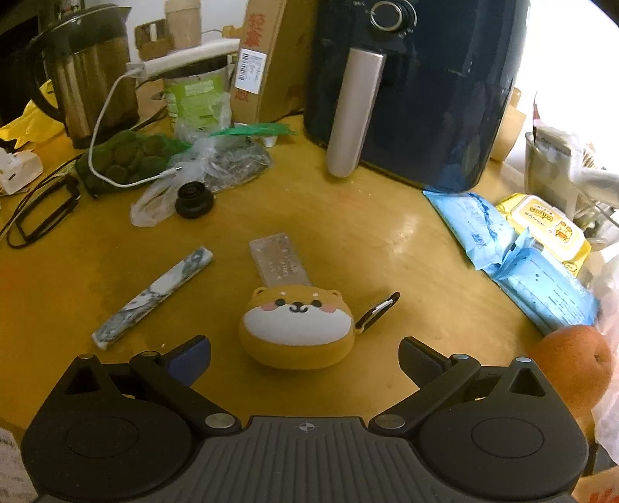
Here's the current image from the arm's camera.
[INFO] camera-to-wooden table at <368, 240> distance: 264 mm.
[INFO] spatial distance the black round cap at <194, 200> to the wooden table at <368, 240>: 168 mm.
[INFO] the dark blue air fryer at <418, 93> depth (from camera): 235 mm.
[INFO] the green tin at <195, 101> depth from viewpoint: 327 mm.
